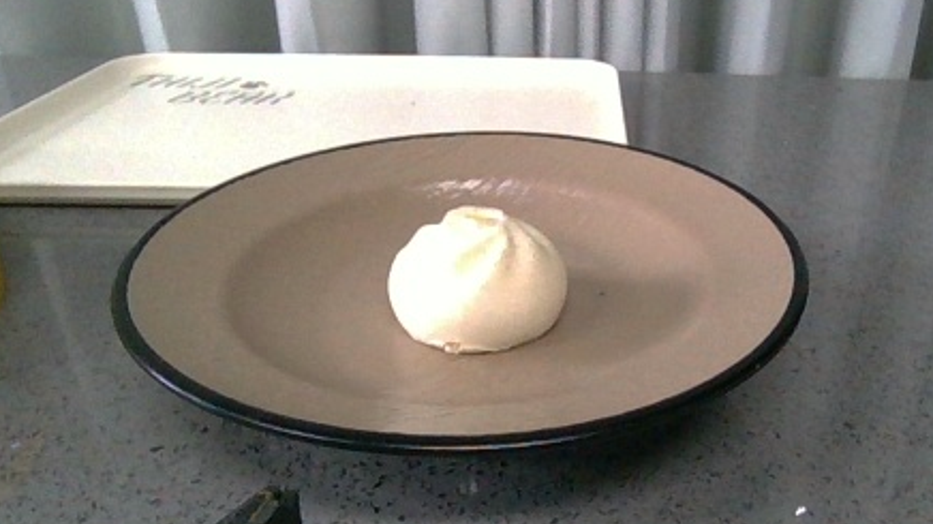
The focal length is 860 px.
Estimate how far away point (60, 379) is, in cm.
30.2
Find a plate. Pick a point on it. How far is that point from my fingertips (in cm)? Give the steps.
Where the fingertips would meet: pixel (626, 514), depth ≈ 10.0 cm
Plate: pixel (251, 306), depth ≈ 28.8 cm
Ahead = object depth − fingertip depth = 28.8 − 10.0 = 18.8 cm
Right of the fingertips ≈ -11.2 cm
Down from the fingertips ≈ -2.8 cm
Distance = √(ahead² + right² + down²) = √(18.8² + (-11.2)² + (-2.8)²) = 22.1 cm
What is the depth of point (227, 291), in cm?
28.4
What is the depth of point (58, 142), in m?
0.52
